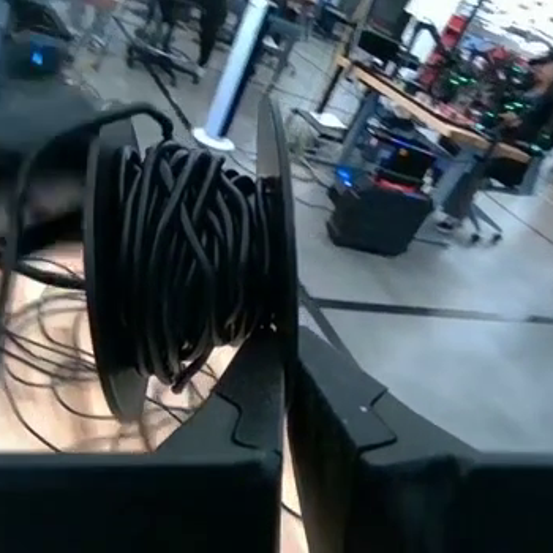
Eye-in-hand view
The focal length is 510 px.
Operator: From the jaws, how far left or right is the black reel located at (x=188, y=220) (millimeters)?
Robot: left by 19 millimeters
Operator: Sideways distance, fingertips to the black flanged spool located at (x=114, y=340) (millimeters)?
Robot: left by 35 millimeters
